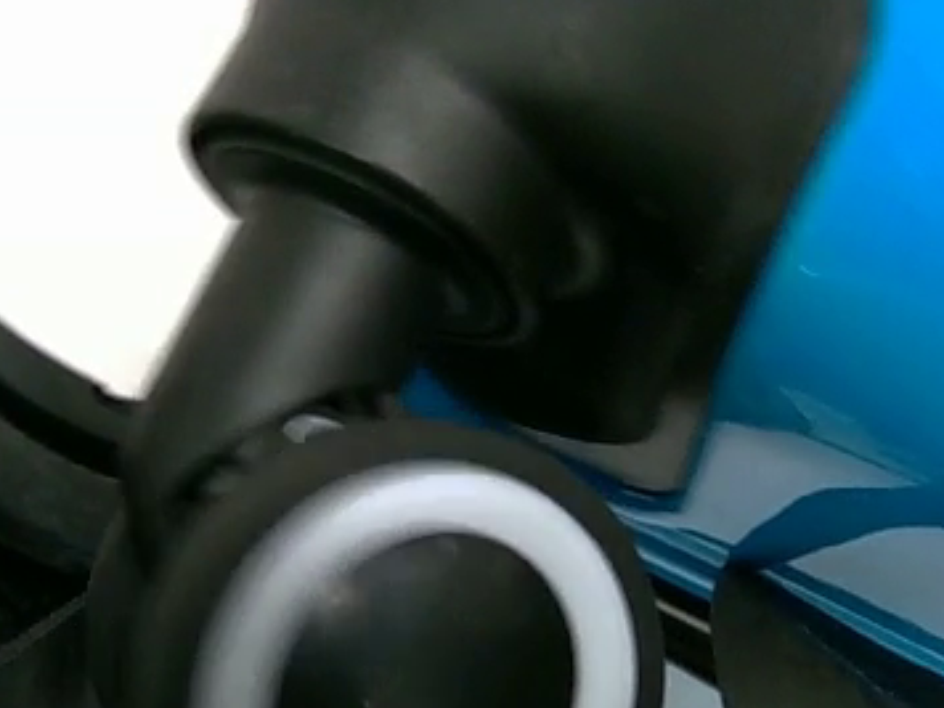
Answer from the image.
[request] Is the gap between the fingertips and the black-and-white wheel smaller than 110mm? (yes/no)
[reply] yes
